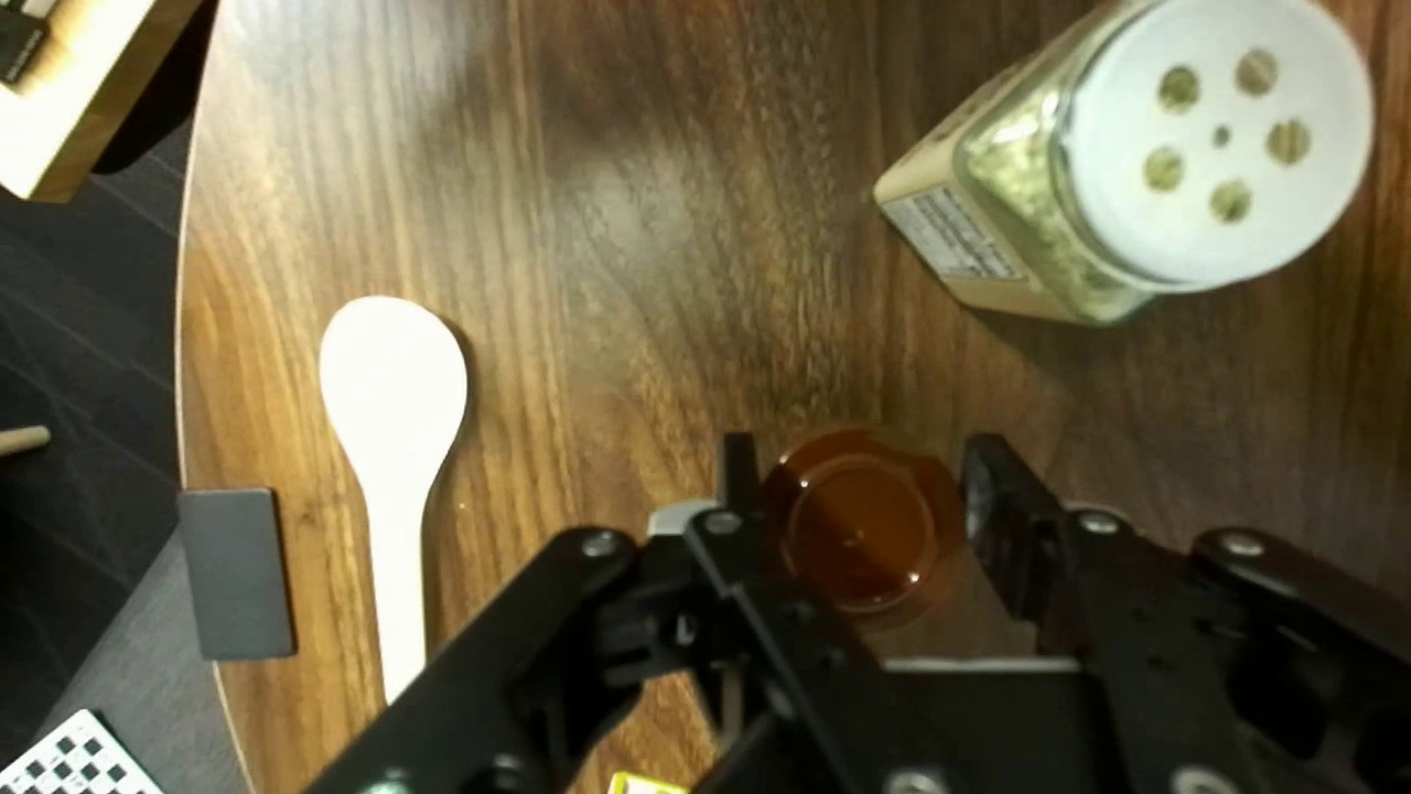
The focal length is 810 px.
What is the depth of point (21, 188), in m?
0.427
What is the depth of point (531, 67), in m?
0.205
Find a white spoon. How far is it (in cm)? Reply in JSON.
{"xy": [389, 356], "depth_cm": 20.9}
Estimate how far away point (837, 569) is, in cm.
16.3
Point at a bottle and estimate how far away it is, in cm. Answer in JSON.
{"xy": [1143, 167], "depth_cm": 10.9}
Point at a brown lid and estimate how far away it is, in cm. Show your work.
Position in the image: (860, 494)
Endpoints: (796, 449), (928, 575)
Size in the image = √((928 − 796)² + (575 − 449)²) = 182 px
Physical size ≈ 3.6 cm
Distance from the camera = focal length × physical size ÷ size in the image = 810 × 3.6 ÷ 182 = 16.0 cm
